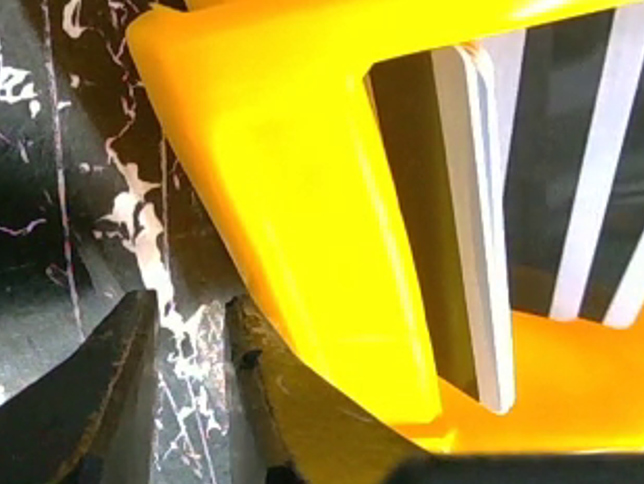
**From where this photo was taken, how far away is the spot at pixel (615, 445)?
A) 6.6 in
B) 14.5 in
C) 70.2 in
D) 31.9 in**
A

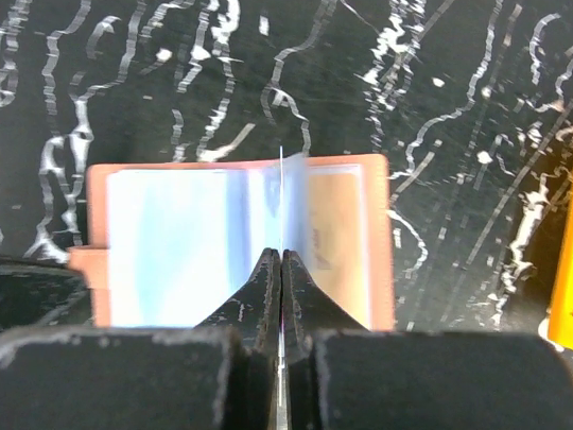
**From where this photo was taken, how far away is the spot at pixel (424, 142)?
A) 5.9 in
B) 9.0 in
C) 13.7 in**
B

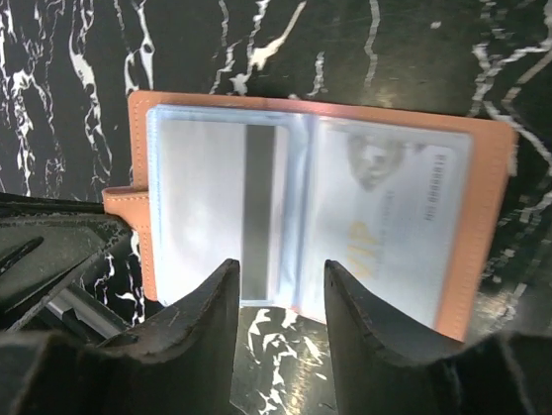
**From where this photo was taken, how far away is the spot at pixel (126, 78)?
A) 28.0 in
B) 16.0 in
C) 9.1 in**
C

